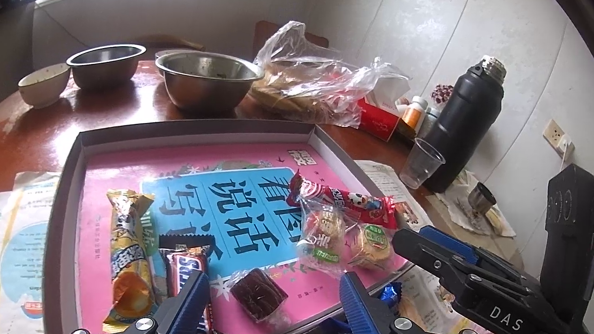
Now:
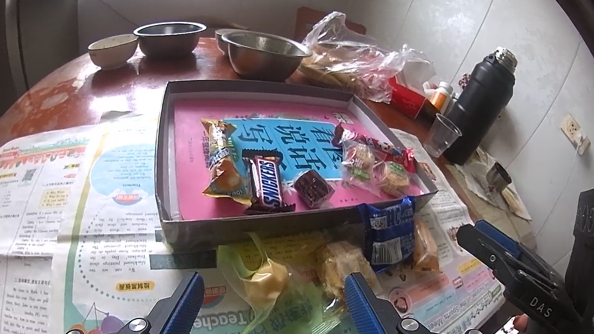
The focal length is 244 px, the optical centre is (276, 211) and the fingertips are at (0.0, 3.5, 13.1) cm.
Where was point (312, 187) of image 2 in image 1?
[254, 300]
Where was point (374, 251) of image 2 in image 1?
out of view
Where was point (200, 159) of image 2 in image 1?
[108, 254]
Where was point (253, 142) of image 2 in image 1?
[178, 215]
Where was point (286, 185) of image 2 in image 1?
[221, 286]
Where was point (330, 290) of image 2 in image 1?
out of view
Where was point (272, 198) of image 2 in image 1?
[195, 328]
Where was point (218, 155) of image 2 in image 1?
[118, 263]
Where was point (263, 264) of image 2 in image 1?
out of view
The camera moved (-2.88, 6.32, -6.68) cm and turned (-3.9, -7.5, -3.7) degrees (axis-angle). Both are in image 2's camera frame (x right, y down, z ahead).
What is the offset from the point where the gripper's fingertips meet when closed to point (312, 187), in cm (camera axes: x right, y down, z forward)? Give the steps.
Same point in image 1: (254, 300)
Lens distortion: small
Corrected for the turn = (254, 300) rotated by (3.9, 7.5, 3.7) degrees = (281, 281)
Parallax in y = 281 - 187 = 94 px
Pixels from centre = 281 - 211 = 70 px
Depth = (focal length × move down - pixels from centre × move ahead) / parallax = (244 × 6.32 - 70 × (-6.68)) / 94 = (1542.08 - (-467.6)) / 94 = 2009.68 / 94 = 21.4 cm
Right of the camera = (x - centre x) × depth / focal length = (312 - 276) × 21.4 / 244 = 3.2 cm
Down from the camera = (y - centre y) × depth / focal length = (187 - 211) × 21.4 / 244 = -2.1 cm
Offset = (right, down, depth) - fingertips = (3.2, -2.1, 21.4) - (0.0, 3.5, 13.1) = (3.2, -5.6, 8.3) cm
Between the fingers? no
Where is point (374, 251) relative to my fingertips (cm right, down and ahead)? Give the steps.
Same point in image 1: out of view, so can't triangulate
Estimated depth ≈ 19.5 cm
Right of the camera ≈ 8.3 cm
Down from the camera ≈ 3.4 cm
Offset = (right, down, depth) - fingertips = (8.3, 3.4, 19.5) - (0.0, 3.5, 13.1) = (8.3, -0.1, 6.4) cm
Between the fingers? no
